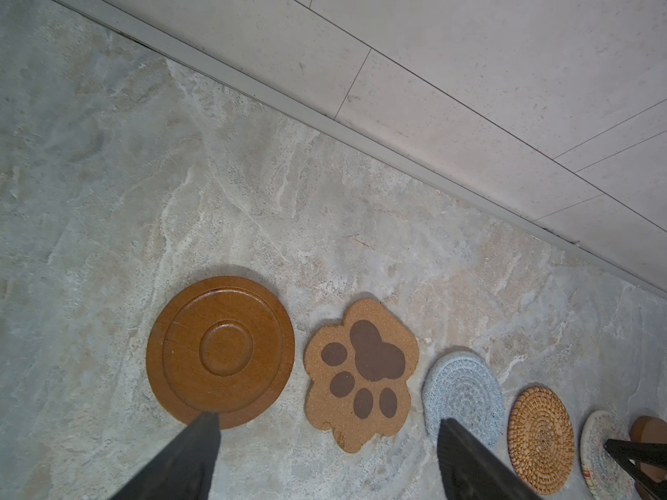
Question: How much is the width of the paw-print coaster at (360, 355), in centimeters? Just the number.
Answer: 12.3

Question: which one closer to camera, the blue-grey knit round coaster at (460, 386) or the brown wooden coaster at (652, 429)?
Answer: blue-grey knit round coaster

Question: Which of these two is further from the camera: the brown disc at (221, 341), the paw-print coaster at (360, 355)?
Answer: paw-print coaster

